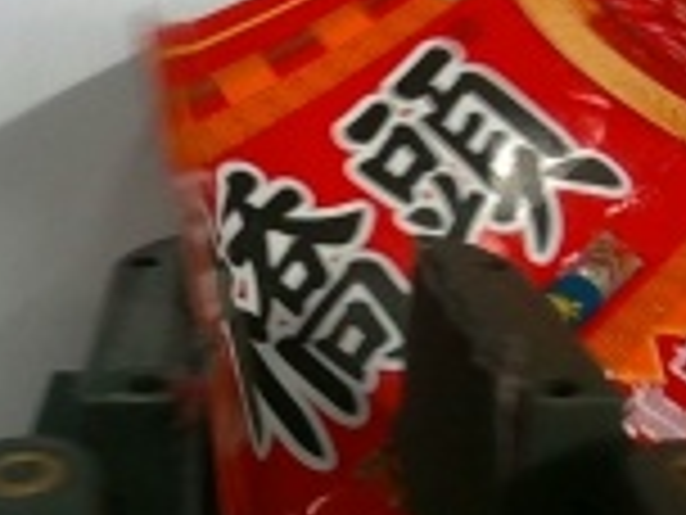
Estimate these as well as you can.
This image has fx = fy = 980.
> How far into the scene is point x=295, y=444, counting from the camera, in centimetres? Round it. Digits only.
10
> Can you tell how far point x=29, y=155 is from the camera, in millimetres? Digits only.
117
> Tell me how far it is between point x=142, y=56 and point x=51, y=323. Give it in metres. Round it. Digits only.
0.04
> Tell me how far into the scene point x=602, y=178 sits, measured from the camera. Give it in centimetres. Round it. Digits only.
12
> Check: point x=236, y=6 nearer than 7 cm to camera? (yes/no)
No
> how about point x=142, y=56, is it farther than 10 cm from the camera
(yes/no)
Yes
